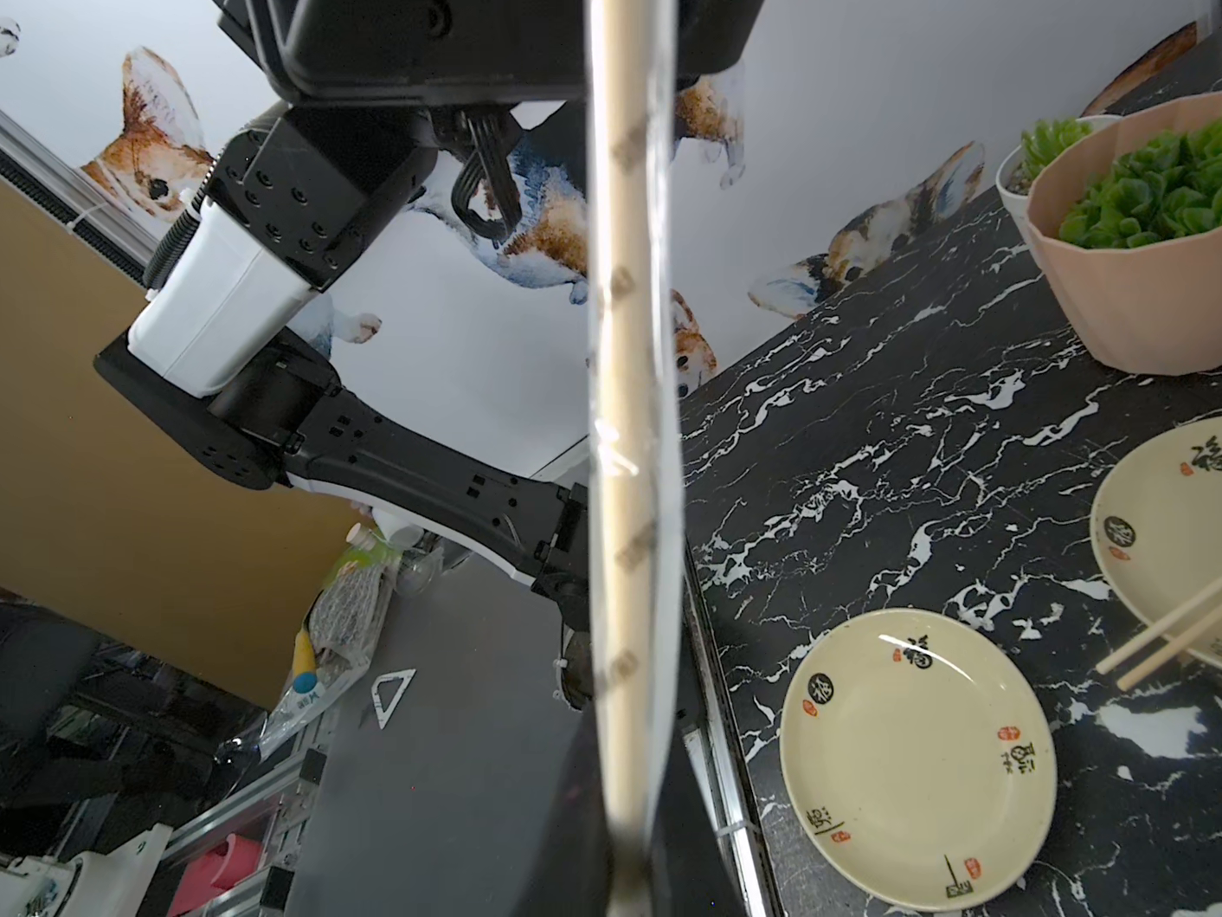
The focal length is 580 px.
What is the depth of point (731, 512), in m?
0.553
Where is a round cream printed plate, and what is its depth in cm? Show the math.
Pixel: (916, 738)
Edges: (781, 759), (1054, 759)
Size in the image = 1054 - 781 = 273 px
Physical size ≈ 14.8 cm
Depth = focal length × physical size / size in the image = 580 × 14.8 / 273 = 31.4 cm
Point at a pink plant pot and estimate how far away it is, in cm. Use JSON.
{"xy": [1170, 308], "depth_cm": 34.2}
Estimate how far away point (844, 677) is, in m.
0.390
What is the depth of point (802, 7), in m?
0.548
